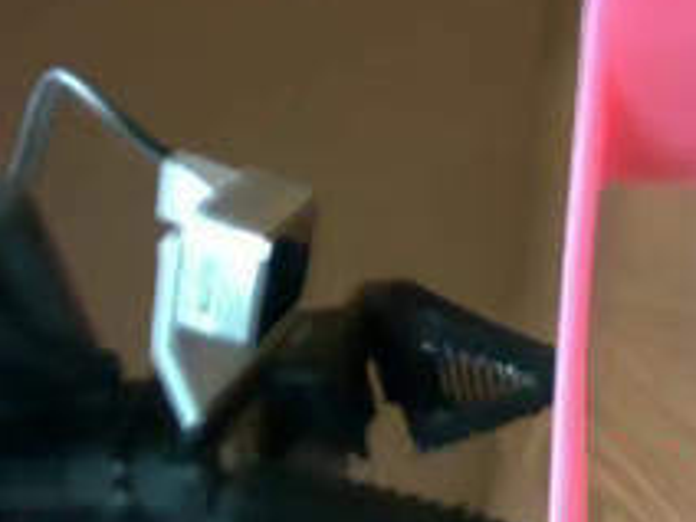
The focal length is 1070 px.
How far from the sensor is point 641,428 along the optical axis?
26.68 inches

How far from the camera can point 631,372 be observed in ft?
2.318

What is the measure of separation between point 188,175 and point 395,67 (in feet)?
2.374

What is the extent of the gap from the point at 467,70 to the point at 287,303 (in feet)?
2.384

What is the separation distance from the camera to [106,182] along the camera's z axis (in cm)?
102.4

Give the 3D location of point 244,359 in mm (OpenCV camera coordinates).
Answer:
(-29, 30, 332)

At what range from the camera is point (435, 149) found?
1.033 meters

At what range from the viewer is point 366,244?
1040 millimetres

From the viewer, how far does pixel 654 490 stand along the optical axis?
0.649m

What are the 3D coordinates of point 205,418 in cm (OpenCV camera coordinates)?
(-4.0, 4.8, 33.2)

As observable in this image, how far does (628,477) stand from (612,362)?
0.092 metres

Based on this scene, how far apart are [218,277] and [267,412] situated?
0.185ft

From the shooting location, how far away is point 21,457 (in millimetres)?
368

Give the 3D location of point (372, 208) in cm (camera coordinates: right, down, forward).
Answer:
(2.9, -4.9, 103.6)

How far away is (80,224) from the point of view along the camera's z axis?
1028mm

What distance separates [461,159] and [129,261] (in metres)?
0.320

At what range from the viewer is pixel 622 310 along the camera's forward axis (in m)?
0.733
